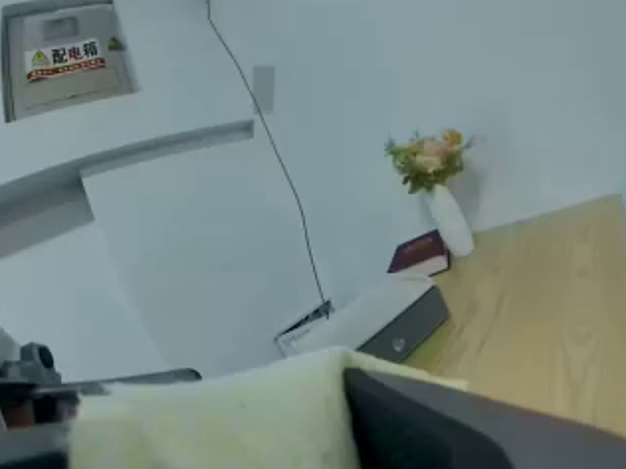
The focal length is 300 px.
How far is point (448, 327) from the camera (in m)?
0.47
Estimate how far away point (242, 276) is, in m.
1.02
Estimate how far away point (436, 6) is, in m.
0.66
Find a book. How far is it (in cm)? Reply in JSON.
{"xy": [422, 256], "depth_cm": 72.7}
